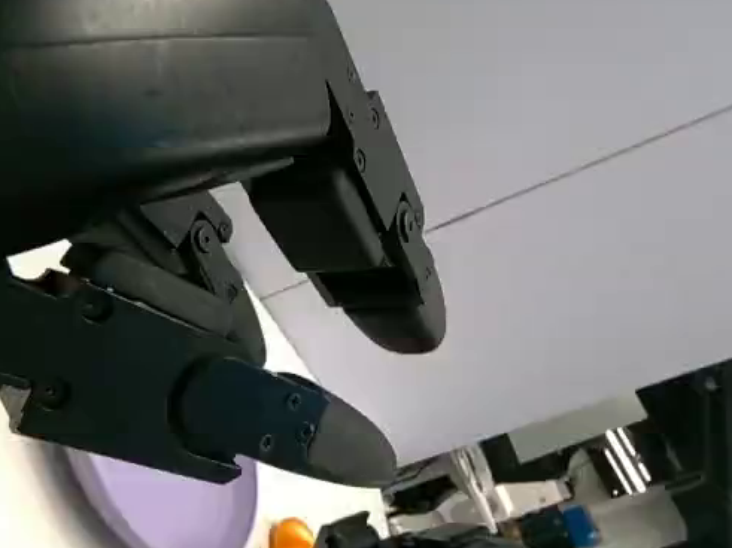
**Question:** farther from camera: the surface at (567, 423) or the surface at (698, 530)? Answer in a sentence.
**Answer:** Comparing the surface at (567, 423) with the surface at (698, 530), the object at greater depth is the surface at (698, 530).

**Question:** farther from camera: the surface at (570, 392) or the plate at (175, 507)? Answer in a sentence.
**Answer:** Comparing the surface at (570, 392) with the plate at (175, 507), the object at greater depth is the surface at (570, 392).

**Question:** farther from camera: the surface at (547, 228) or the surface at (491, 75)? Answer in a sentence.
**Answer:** Comparing the surface at (547, 228) with the surface at (491, 75), the object at greater depth is the surface at (547, 228).

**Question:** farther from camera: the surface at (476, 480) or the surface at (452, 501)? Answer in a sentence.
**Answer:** Comparing the surface at (476, 480) with the surface at (452, 501), the object at greater depth is the surface at (452, 501).

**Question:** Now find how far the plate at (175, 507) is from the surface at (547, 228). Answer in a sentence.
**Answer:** The distance from the surface at (547, 228) to the plate at (175, 507) is 487 millimetres.

